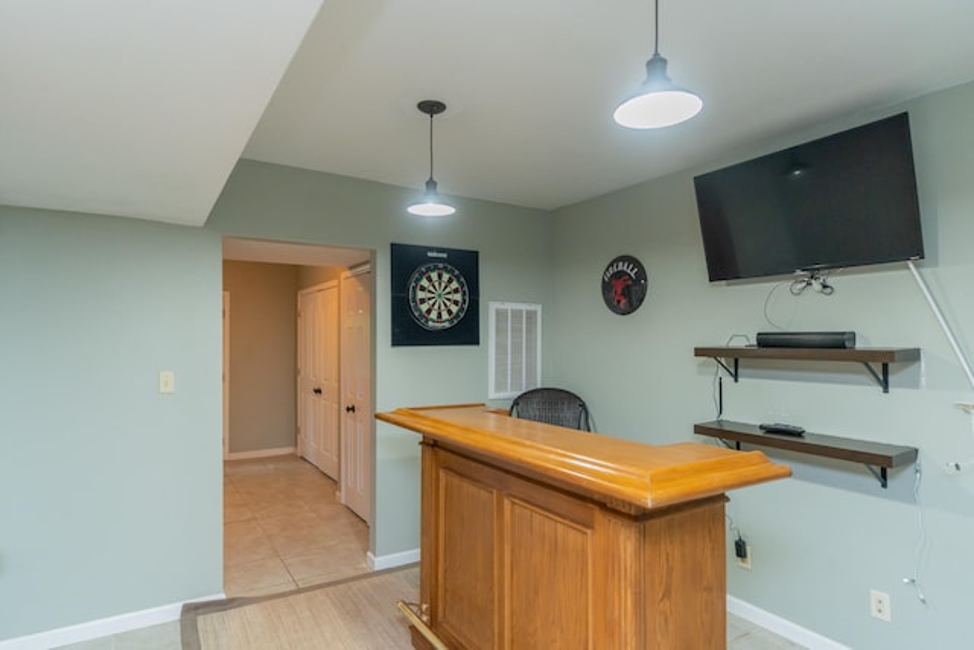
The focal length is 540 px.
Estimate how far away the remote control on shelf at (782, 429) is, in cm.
266.2
